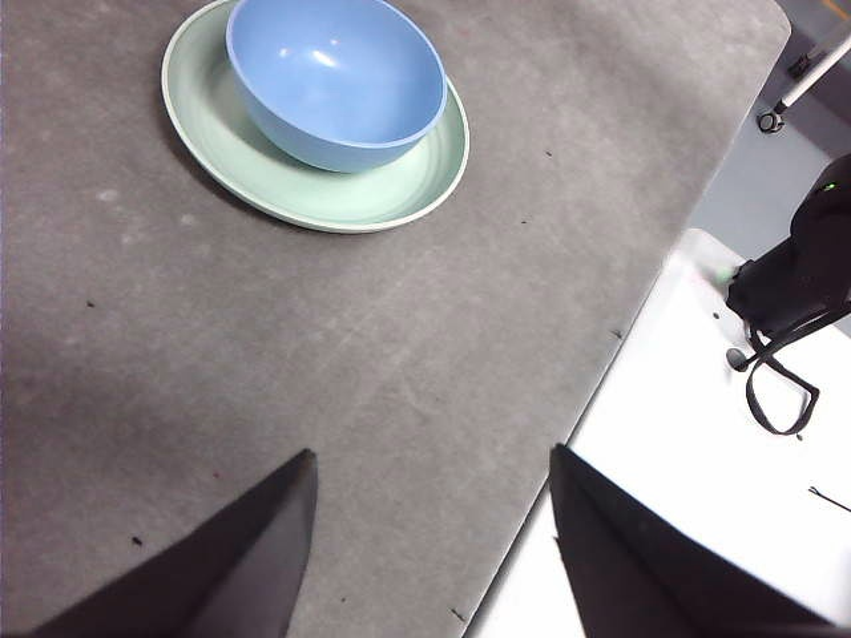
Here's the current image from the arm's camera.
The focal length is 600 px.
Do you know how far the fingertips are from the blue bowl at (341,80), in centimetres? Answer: 37.4
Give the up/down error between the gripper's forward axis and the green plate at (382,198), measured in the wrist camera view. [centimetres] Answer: up: 0.5
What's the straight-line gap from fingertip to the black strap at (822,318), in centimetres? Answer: 40.6
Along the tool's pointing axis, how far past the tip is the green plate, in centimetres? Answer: 30.3
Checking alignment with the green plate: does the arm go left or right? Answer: left
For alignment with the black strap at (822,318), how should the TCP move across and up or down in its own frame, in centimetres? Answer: right: 27.0 and down: 7.7
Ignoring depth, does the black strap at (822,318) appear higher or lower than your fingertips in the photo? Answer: higher
